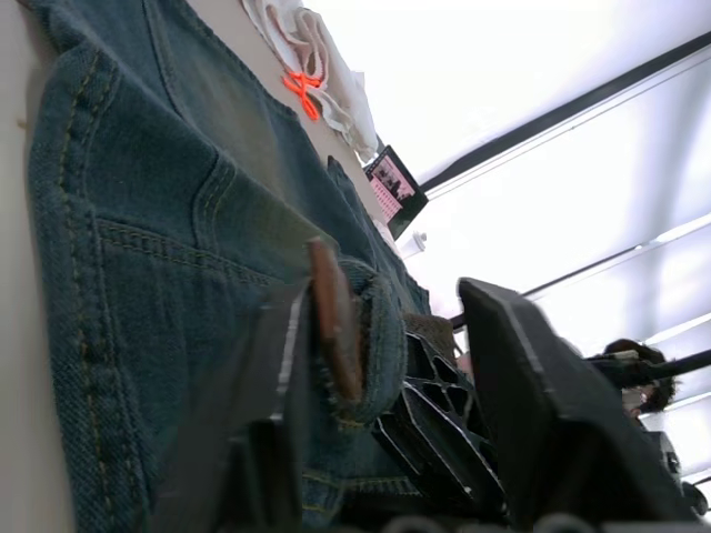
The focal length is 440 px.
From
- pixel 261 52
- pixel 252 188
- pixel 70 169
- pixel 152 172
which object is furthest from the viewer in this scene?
pixel 261 52

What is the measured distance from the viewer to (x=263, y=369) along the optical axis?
0.219ft

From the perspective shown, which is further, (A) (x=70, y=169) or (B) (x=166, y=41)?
(B) (x=166, y=41)

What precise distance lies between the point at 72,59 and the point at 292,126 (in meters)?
0.267

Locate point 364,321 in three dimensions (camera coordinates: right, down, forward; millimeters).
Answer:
(2, 13, 106)

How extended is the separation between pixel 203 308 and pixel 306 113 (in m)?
0.425

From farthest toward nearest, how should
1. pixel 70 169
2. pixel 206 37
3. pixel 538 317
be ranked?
pixel 206 37 > pixel 70 169 > pixel 538 317

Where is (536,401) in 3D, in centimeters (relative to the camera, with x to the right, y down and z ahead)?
(2.6, 1.9, 6.3)

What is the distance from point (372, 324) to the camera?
0.106 m

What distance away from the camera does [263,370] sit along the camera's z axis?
6.7cm

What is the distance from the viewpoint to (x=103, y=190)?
13.8 centimetres

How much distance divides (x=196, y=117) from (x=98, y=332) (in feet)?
0.496

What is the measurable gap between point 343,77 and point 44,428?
655 millimetres

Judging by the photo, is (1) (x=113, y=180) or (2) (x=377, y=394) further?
(1) (x=113, y=180)

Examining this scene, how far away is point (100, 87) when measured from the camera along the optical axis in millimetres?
157

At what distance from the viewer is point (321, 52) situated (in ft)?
2.036

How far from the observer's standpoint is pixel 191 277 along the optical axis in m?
0.156

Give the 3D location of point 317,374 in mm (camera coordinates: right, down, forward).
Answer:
(-8, 22, 89)

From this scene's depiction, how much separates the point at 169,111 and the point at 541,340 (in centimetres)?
17.0

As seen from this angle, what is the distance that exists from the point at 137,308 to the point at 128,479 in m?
0.046

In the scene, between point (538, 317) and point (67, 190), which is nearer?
point (538, 317)

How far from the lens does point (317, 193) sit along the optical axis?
0.383 metres

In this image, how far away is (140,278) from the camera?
0.132 metres
